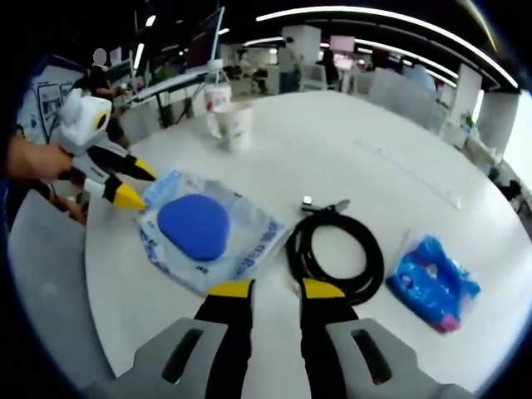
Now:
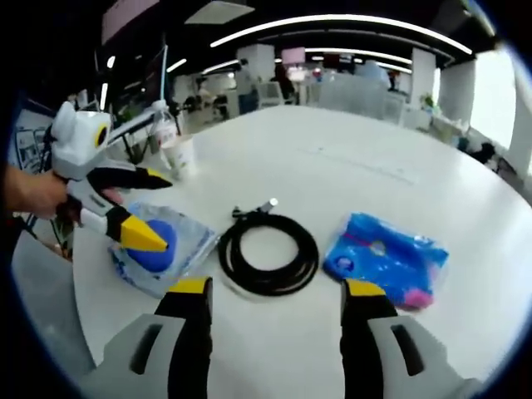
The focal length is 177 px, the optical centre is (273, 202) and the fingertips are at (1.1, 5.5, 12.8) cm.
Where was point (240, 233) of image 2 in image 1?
[311, 232]
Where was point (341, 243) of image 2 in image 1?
[406, 260]
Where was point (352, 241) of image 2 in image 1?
[414, 260]
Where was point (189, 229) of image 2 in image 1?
[248, 214]
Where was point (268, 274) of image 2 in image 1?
[339, 283]
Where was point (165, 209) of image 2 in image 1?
[213, 183]
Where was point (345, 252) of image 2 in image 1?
[408, 270]
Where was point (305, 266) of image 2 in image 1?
[373, 278]
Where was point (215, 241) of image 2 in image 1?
[286, 237]
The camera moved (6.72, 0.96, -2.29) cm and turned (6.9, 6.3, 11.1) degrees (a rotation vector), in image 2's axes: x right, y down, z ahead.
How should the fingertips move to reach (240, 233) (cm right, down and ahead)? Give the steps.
Match in image 1: (311, 232)
Lens distortion: small
With the camera's turn undone = (311, 232) rotated by (-6.9, -6.3, -11.1) degrees = (299, 247)
Shift in x = 299 − 240 = 59 px
Pixels from centre = 299 − 273 = 26 px
Depth = (focal length × move right − pixels from centre × move ahead) / shift = (177 × 6.72 − 26 × (-2.29)) / 59 = (1189.44 − (-59.54)) / 59 = 1248.98 / 59 = 21.2 cm
Right of the camera ≈ -4.1 cm
Down from the camera ≈ 3.9 cm
From the fingertips = (right, down, depth) − fingertips = (-4.1, 3.9, 21.2) − (1.1, 5.5, 12.8) = (-5.2, -1.6, 8.4) cm
Between the fingers? no
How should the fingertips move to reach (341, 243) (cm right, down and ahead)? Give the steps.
Match in image 1: (406, 260)
Lens distortion: too large to triangulate
Depth ≈ 17.5 cm
Right of the camera ≈ 7.2 cm
Down from the camera ≈ 4.3 cm
From the fingertips = (right, down, depth) − fingertips = (7.2, 4.3, 17.5) − (1.1, 5.5, 12.8) = (6.1, -1.2, 4.7) cm
Between the fingers? no
